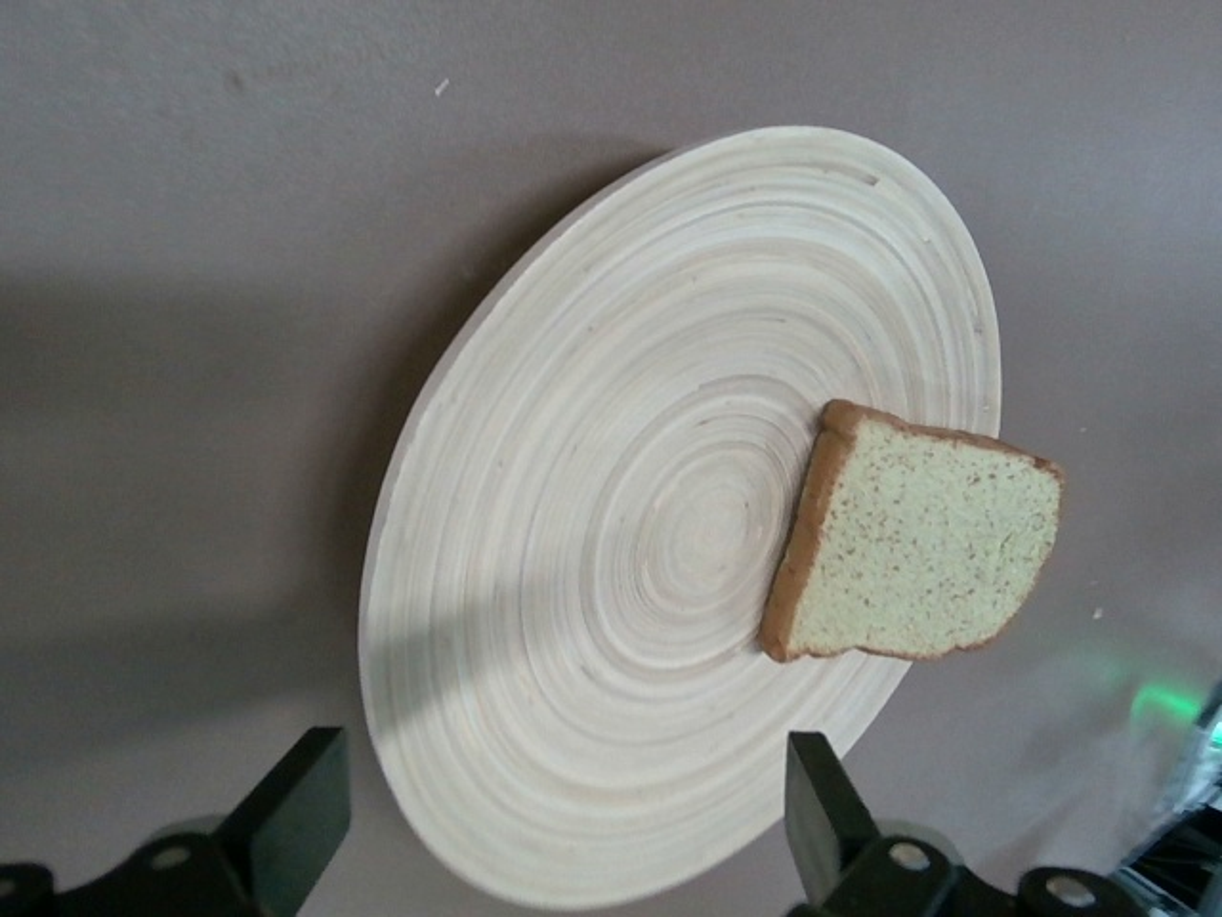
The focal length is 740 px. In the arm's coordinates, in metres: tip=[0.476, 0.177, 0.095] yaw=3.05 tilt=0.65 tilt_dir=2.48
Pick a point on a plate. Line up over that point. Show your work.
Plate: pixel (579, 711)
Where the gripper would land: (456, 602)
Gap right in the image ≈ 0.045 m
Gap up in the image ≈ -0.073 m
Image right, in the arm's axes = (cos(yaw), sin(yaw)) = (cos(3.05), sin(3.05)) = (-0.996, 0.091)
Image up, in the arm's axes = (-sin(yaw), cos(yaw)) = (-0.091, -0.996)
Move = gap right × image right + gap up × image up = 0.045 × (-0.996, 0.091) + (-0.073) × (-0.091, -0.996) = (-0.038, 0.077) m
Target = tip + move = (0.476, 0.177) + (-0.038, 0.077) = (0.438, 0.254) m
Distance to move = √((-0.038)² + 0.077²) = 0.086 m
Lined up to begin with (within 0.02 m)? 0.086 ≥ 0.02, so no
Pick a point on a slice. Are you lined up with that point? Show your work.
Slice: pixel (923, 535)
Where the gripper would land: (456, 602)
Gap right in the image ≈ 0.208 m
Gap up in the image ≈ -0.039 m (measured in the arm's xy plane; from this camera angle, the point appears above the landing spot)
Image right, in the arm's axes = (cos(yaw), sin(yaw)) = (cos(3.05), sin(3.05)) = (-0.996, 0.091)
Image up, in the arm's axes = (-sin(yaw), cos(yaw)) = (-0.091, -0.996)
Move = gap right × image right + gap up × image up = 0.208 × (-0.996, 0.091) + (-0.039) × (-0.091, -0.996) = (-0.204, 0.058) m
Target = tip + move = (0.476, 0.177) + (-0.204, 0.058) = (0.272, 0.235) m
Distance to move = √((-0.204)² + 0.058²) = 0.212 m
Lined up (within 0.02 m)? 0.212 ≥ 0.02, so no
